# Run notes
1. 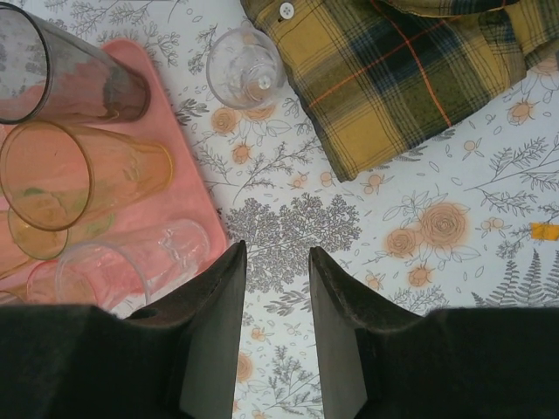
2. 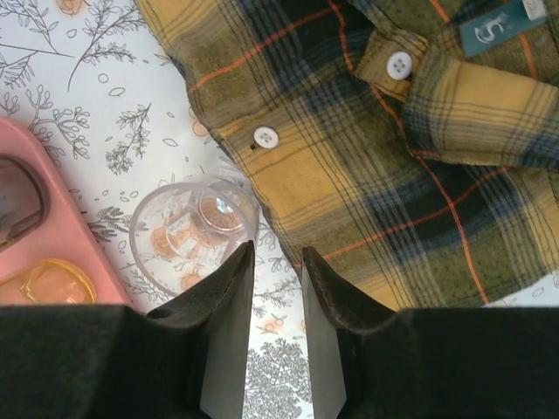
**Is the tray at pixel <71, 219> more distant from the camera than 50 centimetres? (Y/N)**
N

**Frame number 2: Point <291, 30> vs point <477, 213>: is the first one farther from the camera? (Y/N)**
N

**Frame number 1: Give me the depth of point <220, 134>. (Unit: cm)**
36.4 centimetres

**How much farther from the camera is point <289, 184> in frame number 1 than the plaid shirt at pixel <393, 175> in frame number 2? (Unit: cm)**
18.6 centimetres

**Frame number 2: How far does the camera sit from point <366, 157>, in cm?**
16.8 centimetres

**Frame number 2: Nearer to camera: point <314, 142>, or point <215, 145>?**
point <314, 142>

